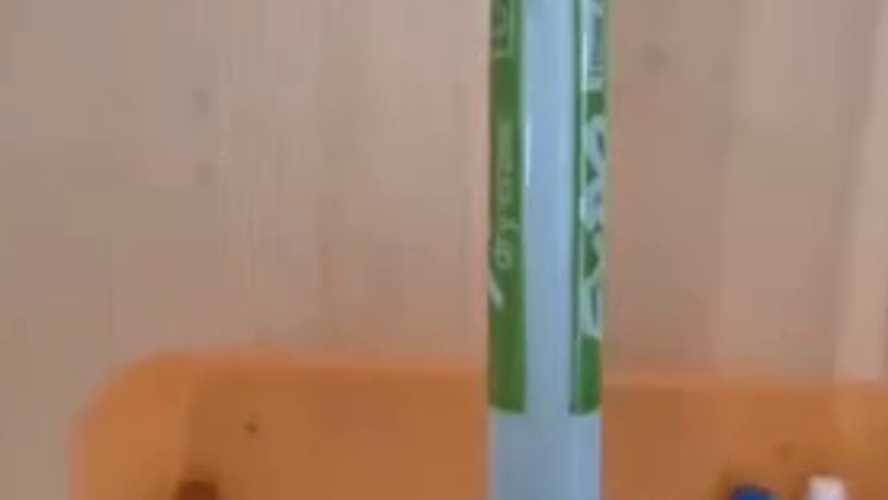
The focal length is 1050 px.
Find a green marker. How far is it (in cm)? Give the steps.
Location: (543, 184)
Edges: (487, 377), (599, 378)
Size in pixels = sqrt((599 - 487)^2 + (378 - 377)^2) = 112 px
Physical size: about 1.1 cm
Depth = focal length * physical size / size in pixels = 1050 * 1.1 / 112 = 10.3 cm
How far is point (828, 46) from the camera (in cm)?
24.1
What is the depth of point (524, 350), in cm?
9.8
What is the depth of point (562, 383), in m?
0.098
